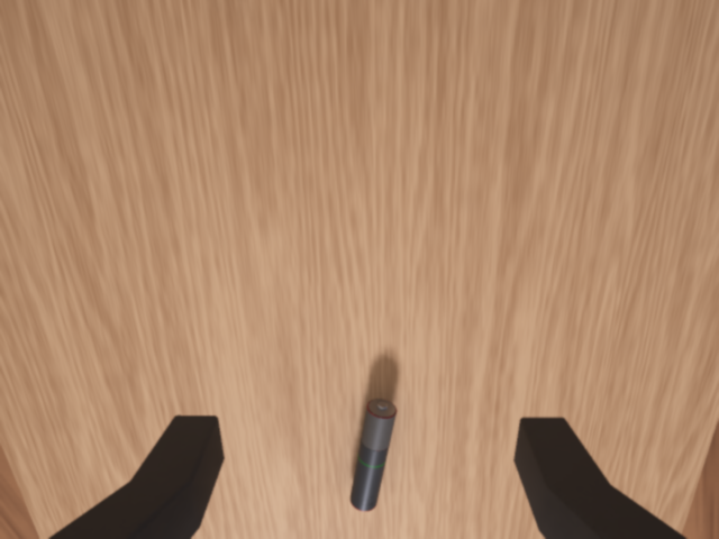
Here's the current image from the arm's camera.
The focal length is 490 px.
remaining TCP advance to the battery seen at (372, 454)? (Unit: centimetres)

4.5 cm

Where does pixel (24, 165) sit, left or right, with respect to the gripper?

left

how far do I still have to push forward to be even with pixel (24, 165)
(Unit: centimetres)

5.2 cm

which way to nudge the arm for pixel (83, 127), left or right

left

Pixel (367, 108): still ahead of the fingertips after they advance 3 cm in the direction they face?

yes

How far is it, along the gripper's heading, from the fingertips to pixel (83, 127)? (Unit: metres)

0.053 m

